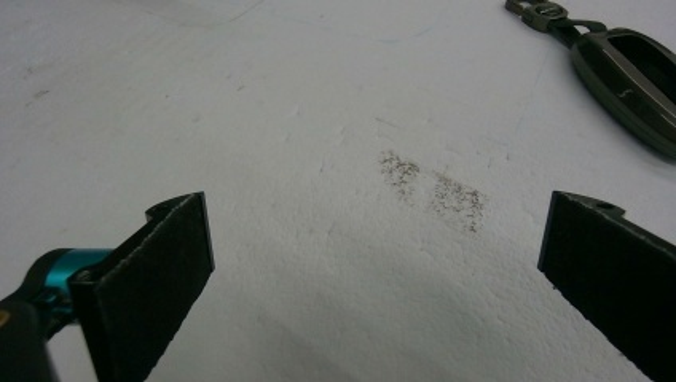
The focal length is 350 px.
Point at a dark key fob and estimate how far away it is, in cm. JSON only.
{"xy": [622, 62], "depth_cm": 16.7}
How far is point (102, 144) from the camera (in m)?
0.18
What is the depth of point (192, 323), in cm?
12.7
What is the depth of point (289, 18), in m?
0.24
